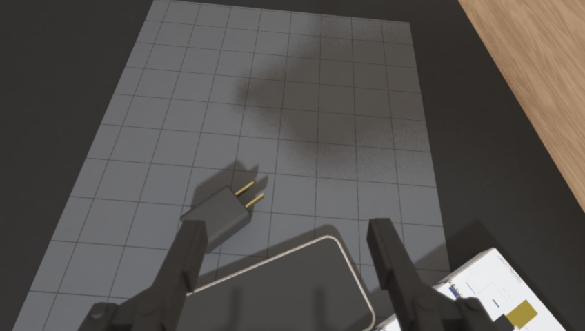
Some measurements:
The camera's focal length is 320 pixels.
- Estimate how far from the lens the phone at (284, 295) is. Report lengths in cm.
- 21.8 centimeters
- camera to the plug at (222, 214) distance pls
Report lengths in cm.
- 22.8 centimeters
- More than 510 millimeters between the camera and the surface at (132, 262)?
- No
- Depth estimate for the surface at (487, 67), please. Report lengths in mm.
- 347 millimeters
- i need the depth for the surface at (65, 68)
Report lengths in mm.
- 313 millimeters
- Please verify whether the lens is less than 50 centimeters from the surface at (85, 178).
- Yes
